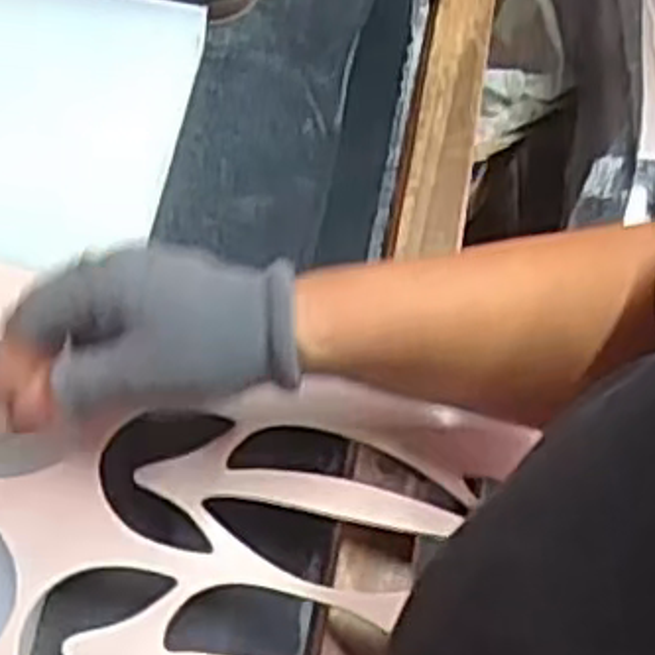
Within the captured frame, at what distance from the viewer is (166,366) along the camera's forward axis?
0.439 meters

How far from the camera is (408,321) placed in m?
0.438

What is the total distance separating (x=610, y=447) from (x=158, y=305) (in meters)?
0.208

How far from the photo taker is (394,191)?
628mm

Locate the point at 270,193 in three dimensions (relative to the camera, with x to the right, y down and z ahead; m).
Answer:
(-0.031, -0.070, 0.610)

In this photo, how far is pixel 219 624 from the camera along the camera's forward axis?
459mm

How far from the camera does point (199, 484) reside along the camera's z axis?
18.82 inches

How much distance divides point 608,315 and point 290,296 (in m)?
0.120

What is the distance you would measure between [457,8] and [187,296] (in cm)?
32.5

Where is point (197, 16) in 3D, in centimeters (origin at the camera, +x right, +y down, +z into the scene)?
(-7.5, -17.5, 65.5)

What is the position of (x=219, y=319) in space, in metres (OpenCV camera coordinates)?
(-0.043, -0.003, 0.446)

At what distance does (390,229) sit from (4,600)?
0.287 metres

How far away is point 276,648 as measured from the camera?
457 millimetres

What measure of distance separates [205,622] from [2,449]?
0.110 metres

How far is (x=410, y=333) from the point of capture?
43.9 centimetres

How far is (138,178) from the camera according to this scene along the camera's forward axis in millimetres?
718

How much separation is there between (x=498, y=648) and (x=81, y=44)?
0.507 metres

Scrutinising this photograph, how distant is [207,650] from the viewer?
1.489 ft
